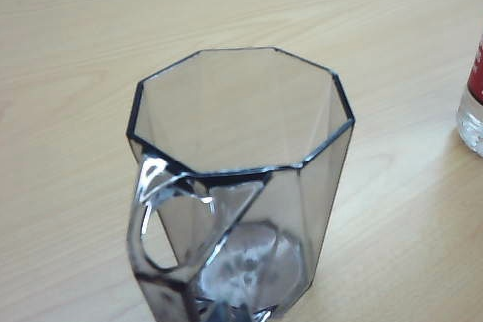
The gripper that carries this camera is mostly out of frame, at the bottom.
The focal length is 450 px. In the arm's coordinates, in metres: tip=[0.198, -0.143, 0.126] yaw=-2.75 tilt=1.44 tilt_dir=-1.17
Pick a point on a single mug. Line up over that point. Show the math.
Single mug: at (239, 178)
Spot straight below the gripper: below the picture
Offset right in the picture: about -0.002 m
Offset up in the picture: about 0.046 m
Picture right, in the arm's axes = (cos(yaw), sin(yaw)) = (cos(-2.75), sin(-2.75)) = (-0.924, -0.382)
Picture up, in the arm's axes = (-sin(yaw), cos(yaw)) = (0.382, -0.924)
Move = offset right * picture right + offset up * picture up = -0.002 * (-0.924, -0.382) + 0.046 * (0.382, -0.924) = (0.019, -0.042) m
Goal = tip + move = (0.198, -0.143) + (0.019, -0.042) = (0.217, -0.185) m
Distance to move = sqrt(0.019^2 + (-0.042)^2) = 0.046 m
Lined up before the move (within 0.02 m)? 0.046 >= 0.02, so no
